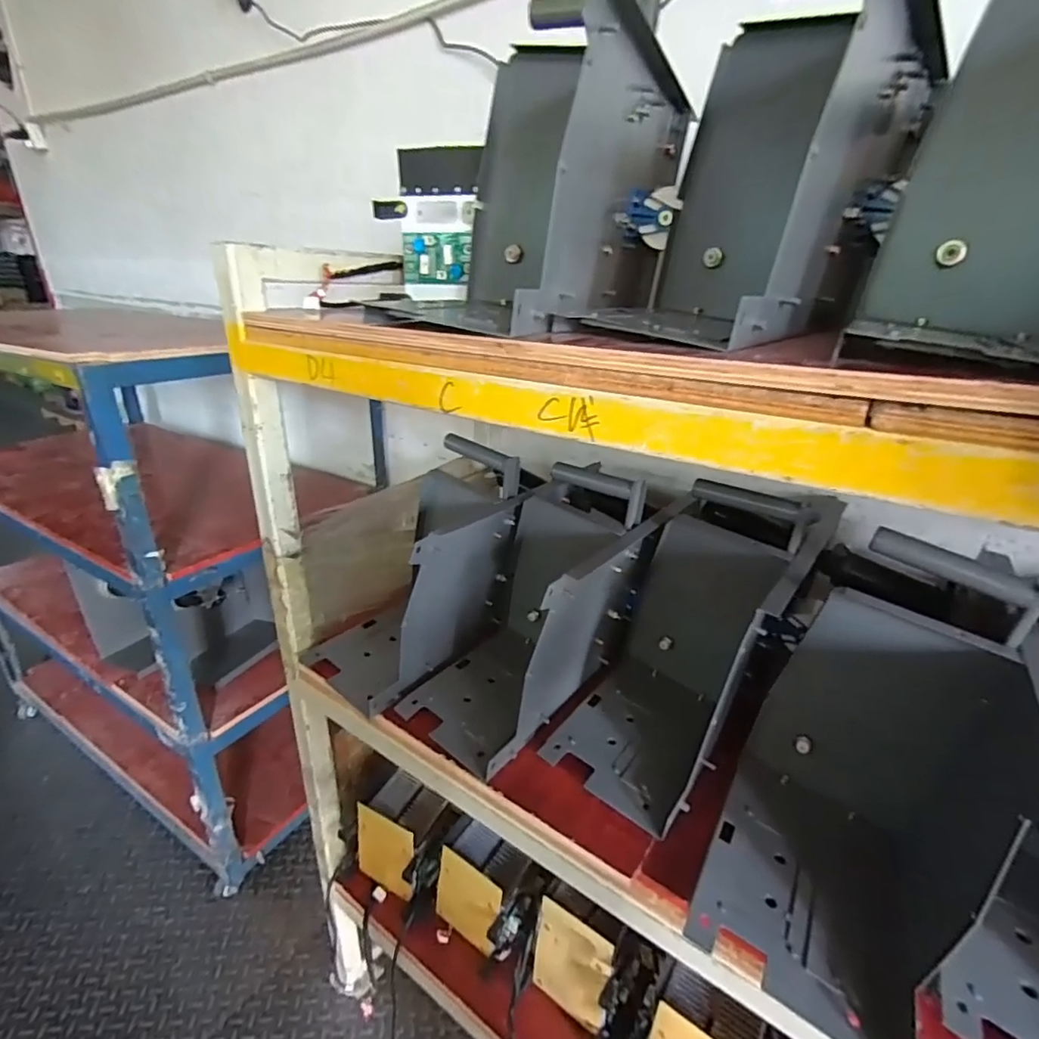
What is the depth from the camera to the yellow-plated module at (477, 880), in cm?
90.7
